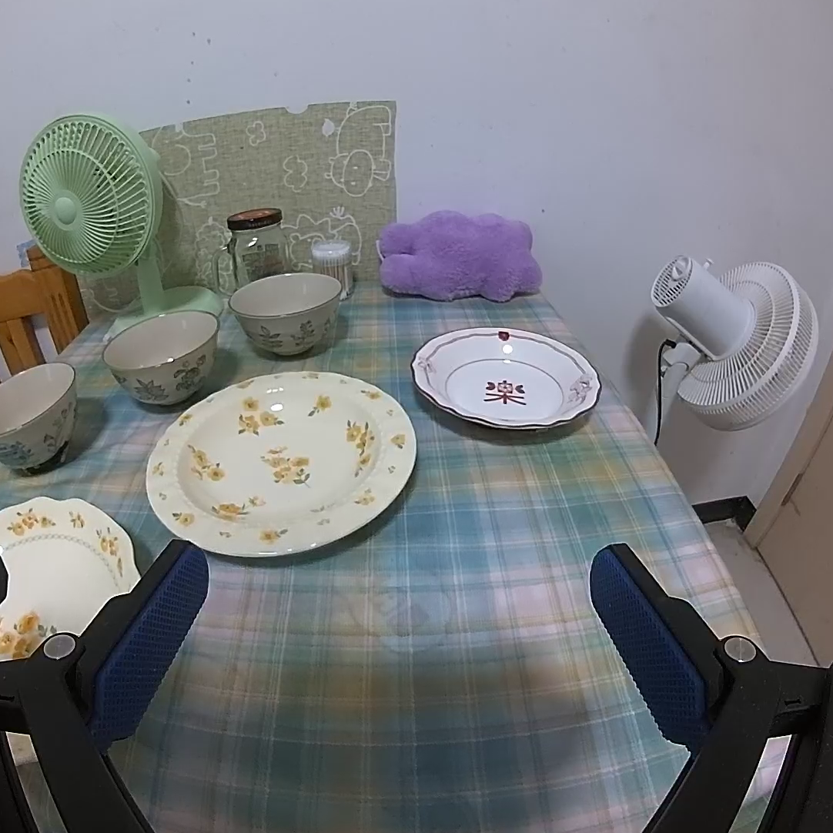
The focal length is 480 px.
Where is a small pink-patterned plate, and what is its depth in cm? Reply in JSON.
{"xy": [513, 379], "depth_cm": 45.9}
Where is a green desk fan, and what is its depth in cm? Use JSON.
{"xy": [90, 178], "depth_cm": 38.6}
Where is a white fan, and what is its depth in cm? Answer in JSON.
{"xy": [748, 327], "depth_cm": 55.0}
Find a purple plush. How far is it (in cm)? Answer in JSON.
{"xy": [449, 254], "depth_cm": 60.8}
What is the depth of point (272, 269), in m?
0.563
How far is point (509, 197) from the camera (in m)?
0.647
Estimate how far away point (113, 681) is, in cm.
6.1
